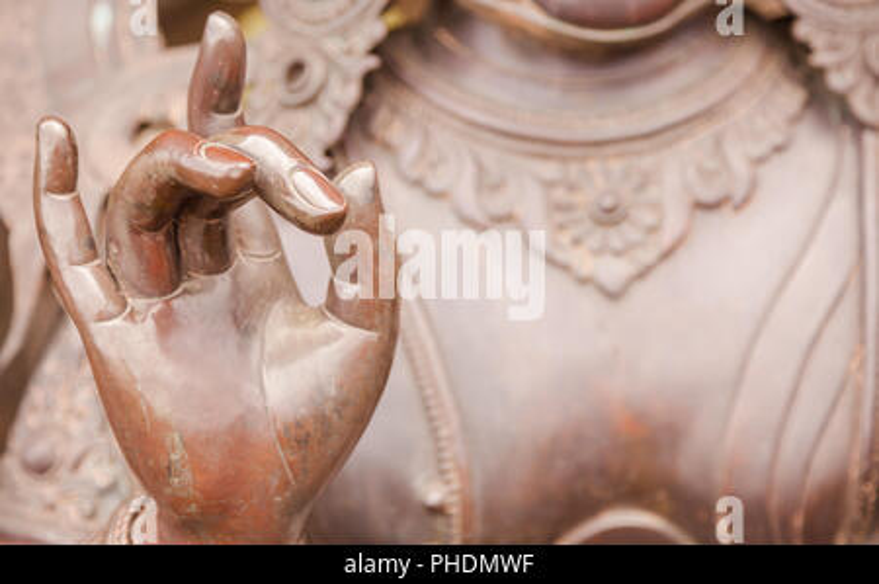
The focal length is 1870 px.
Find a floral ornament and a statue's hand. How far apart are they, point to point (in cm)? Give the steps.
Floral ornament: at (606, 221), depth: about 127.5 cm
Statue's hand: at (217, 313), depth: about 104.5 cm
Difference in the image plane: about 24.5 cm
Depth difference = 127.5 - 104.5 = 23.0 cm
Distance = sqrt(difference in the image plane^2 + depth difference^2) = sqrt(24.5^2 + 23.0^2) = 33.6 cm
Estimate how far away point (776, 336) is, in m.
1.261
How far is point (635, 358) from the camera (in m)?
1.266
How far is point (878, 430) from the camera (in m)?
1.253
